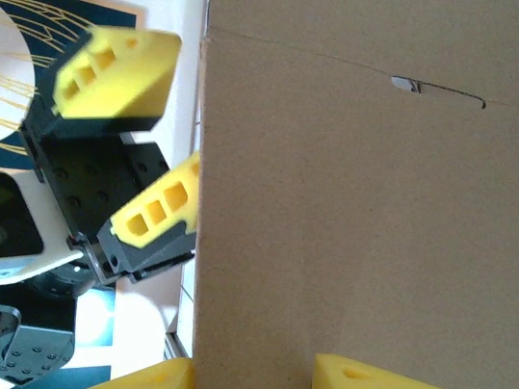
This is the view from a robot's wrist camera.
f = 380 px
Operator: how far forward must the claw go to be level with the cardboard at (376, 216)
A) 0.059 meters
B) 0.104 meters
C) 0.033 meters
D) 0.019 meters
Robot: C
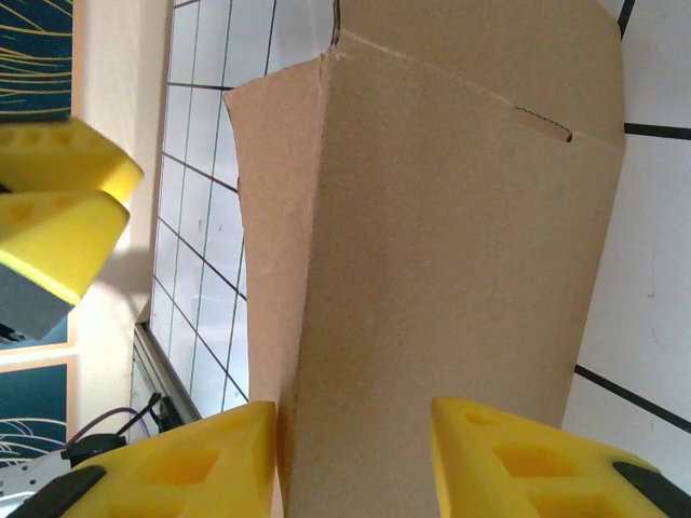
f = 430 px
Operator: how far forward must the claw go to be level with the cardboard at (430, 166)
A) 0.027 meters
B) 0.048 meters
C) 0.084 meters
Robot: A
